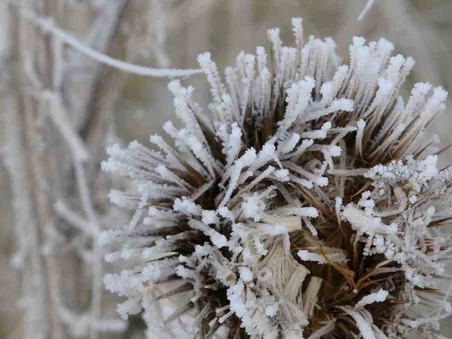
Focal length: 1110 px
Hey, which is nearer the camera, the thin branch at column 100, row 55 or pixel column 233, row 106? Reply in plain English. It's pixel column 233, row 106.
How far away does pixel column 78, row 272 sit from the point where this was shot? Reply in plain English. About 19.5 cm.
What's the distance to pixel column 46, row 18 from the camera position? Reply in plain English. Roughly 17.3 cm from the viewpoint.
Estimate depth: pixel column 278, row 233. Reply in plain English. Roughly 12.7 cm.
